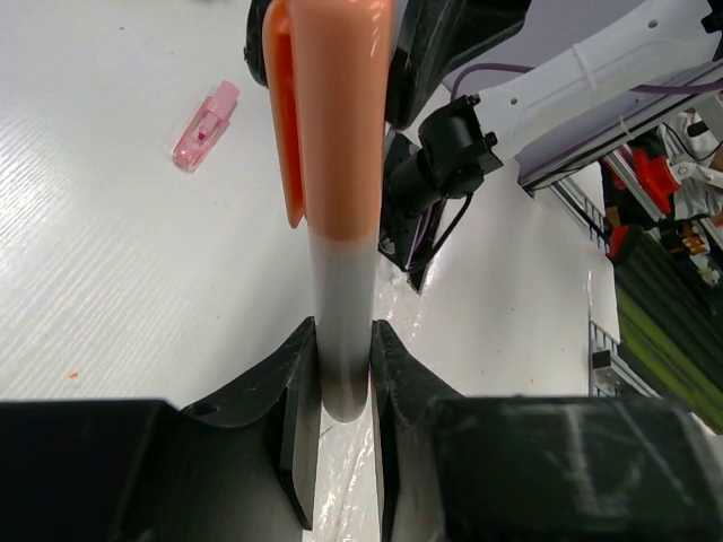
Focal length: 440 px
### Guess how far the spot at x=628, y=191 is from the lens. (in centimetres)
126.1 cm

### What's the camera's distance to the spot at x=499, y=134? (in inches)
16.7 in

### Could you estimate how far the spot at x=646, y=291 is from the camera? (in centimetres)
333.8 cm

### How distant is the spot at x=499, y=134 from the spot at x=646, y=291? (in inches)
139.8 in

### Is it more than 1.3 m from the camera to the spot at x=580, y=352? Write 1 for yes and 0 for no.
0

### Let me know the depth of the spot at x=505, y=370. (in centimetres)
57.9 cm

